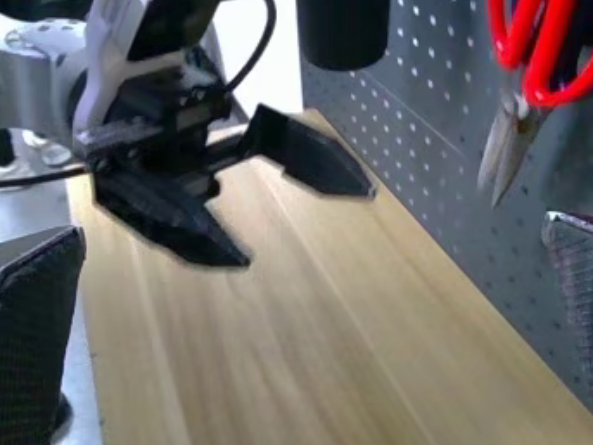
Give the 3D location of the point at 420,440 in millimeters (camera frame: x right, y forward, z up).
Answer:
(74, 419, -131)

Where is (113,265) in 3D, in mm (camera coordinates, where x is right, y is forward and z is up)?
(-158, 580, -37)

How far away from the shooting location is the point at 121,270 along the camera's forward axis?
22.62 inches

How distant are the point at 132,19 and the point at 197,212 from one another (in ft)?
0.29

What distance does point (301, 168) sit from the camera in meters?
0.40

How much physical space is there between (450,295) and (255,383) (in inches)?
6.43

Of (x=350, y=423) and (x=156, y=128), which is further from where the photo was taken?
(x=350, y=423)

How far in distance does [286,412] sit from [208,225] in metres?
0.19

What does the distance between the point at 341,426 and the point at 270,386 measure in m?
0.06

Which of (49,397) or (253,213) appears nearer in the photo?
(49,397)

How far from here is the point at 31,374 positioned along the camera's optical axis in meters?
0.08

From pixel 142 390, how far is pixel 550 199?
0.29 m

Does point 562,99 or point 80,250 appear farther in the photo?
point 562,99

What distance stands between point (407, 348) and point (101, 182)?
257 millimetres

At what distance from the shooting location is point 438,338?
486 mm

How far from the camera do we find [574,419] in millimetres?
422

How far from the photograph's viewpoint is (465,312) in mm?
505

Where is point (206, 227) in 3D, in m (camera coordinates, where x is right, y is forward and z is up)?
(-0.040, 0.300, -0.002)

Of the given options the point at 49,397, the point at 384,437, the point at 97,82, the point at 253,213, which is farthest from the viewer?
the point at 253,213

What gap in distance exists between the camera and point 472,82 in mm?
451

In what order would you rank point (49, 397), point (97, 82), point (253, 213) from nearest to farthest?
1. point (49, 397)
2. point (97, 82)
3. point (253, 213)

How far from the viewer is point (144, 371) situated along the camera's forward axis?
48.1 centimetres

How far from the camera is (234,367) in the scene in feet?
1.57
